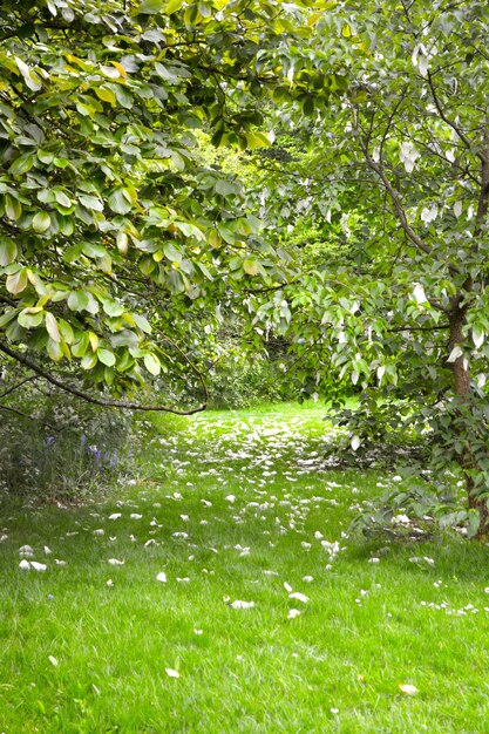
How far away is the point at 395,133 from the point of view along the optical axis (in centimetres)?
520

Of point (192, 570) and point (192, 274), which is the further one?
point (192, 570)

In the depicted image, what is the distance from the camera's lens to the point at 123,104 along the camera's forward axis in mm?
2627

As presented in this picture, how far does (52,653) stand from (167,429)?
966 centimetres

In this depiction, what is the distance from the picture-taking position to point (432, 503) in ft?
13.8

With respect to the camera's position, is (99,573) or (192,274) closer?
(192,274)

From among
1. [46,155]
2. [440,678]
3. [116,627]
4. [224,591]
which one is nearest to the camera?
[46,155]

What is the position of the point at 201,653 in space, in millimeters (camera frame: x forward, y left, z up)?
(3121, 212, -1398)

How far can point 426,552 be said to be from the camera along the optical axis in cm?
476

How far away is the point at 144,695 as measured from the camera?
2742 mm

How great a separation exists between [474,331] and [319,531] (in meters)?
2.51

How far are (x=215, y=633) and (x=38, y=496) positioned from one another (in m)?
4.42

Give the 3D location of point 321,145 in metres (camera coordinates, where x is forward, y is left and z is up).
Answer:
(6.08, -0.73, 2.10)

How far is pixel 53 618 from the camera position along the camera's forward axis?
11.6ft

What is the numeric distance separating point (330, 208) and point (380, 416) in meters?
1.93

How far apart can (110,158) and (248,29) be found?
3.36ft

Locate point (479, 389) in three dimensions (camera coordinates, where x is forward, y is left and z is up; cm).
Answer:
(477, -175, -17)

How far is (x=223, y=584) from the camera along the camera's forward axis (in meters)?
4.18

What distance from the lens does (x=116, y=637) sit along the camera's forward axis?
3.29 metres

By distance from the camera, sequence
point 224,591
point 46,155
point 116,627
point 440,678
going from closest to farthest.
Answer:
point 46,155 < point 440,678 < point 116,627 < point 224,591

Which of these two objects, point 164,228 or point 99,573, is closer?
point 164,228

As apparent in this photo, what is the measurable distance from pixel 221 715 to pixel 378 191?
4.53m

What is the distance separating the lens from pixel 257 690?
2803 millimetres
